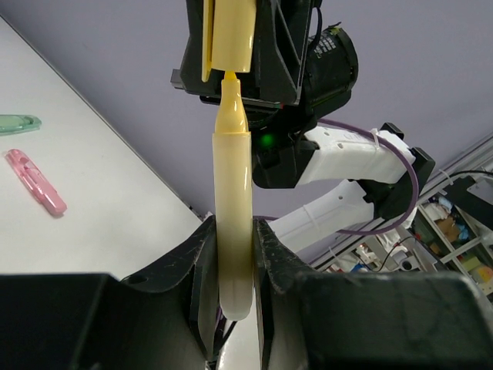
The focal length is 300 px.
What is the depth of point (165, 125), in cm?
73.5
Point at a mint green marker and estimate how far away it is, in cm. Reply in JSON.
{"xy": [12, 123], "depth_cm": 43.1}
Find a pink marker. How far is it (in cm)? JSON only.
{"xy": [26, 169], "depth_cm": 40.2}
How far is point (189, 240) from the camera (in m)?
0.106
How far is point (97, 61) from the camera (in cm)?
69.2
